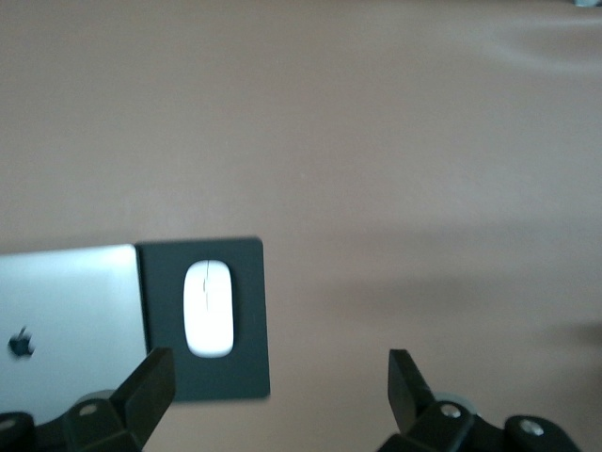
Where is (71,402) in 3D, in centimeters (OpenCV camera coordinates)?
(-28.8, 21.3, 44.7)

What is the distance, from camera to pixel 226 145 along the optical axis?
451mm

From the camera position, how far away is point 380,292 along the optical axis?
462mm

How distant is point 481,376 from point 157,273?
433mm

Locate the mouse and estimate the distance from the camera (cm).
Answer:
(208, 307), 44.8 cm

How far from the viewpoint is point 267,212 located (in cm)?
45.5

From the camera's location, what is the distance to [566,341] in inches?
18.44

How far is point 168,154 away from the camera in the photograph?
450 mm

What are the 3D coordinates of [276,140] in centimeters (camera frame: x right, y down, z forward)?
(-3.5, -11.1, 45.2)

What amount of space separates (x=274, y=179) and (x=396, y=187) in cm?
15.3

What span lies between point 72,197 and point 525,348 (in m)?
0.606

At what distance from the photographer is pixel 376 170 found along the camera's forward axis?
0.456 m

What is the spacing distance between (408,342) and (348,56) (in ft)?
1.204

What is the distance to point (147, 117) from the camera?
1.470 feet

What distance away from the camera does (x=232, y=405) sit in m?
0.462
